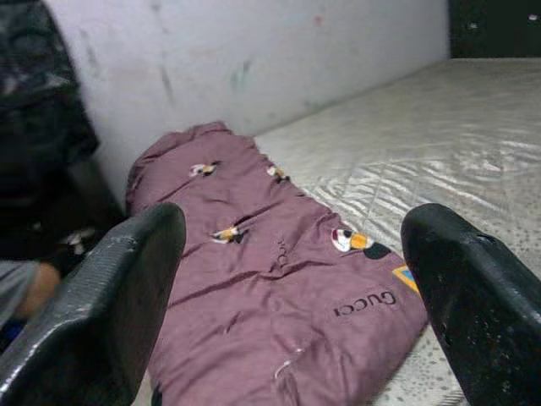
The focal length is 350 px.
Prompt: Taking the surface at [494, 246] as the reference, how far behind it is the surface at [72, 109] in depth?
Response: 0.939 metres.

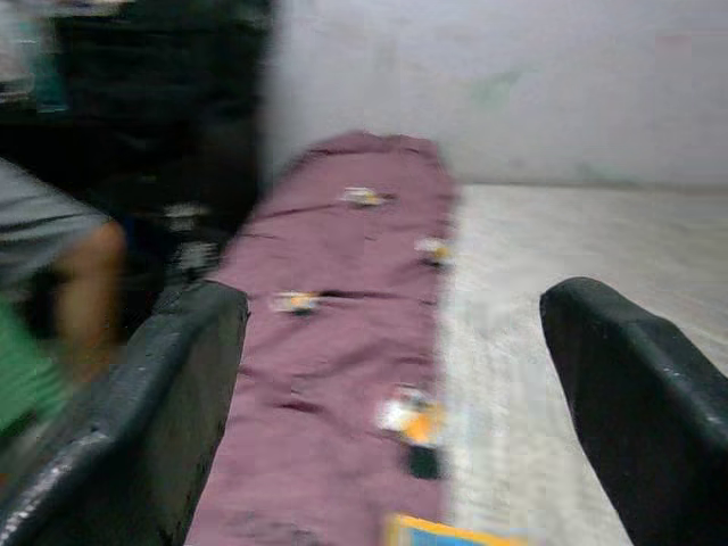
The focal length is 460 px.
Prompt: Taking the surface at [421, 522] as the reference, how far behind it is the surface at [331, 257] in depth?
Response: 0.479 metres.

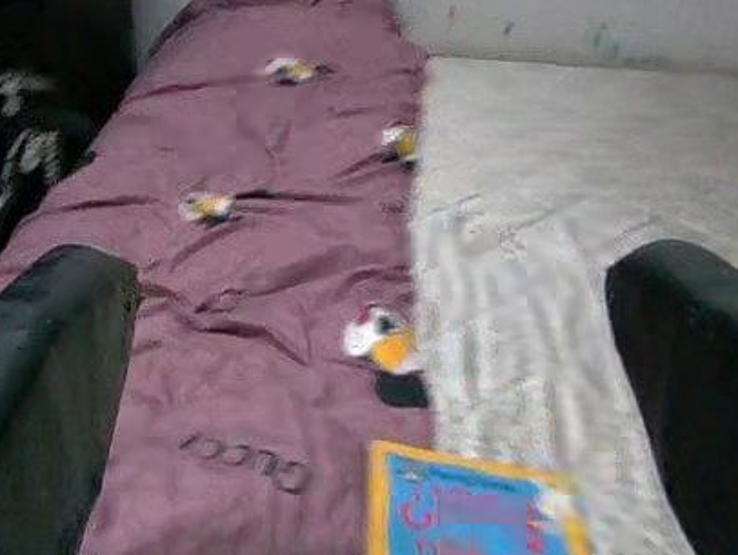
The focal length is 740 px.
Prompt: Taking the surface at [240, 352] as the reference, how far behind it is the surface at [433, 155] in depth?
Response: 0.415 metres.

